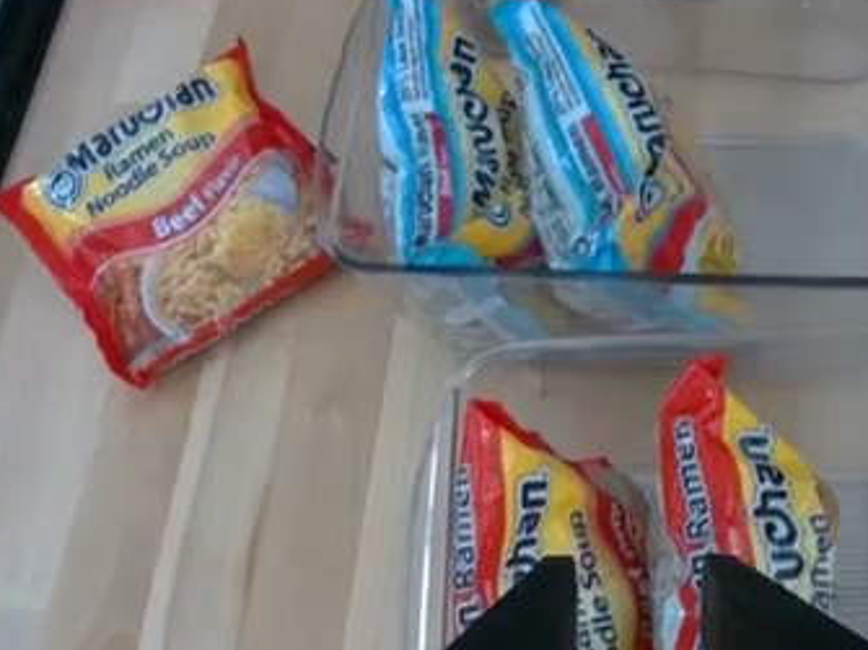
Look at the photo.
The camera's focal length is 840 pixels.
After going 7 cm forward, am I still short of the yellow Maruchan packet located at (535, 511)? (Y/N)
Y
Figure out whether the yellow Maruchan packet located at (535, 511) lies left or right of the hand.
left
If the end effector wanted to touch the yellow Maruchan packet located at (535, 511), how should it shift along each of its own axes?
left by 1.8 cm, down by 5.9 cm and forward by 15.1 cm
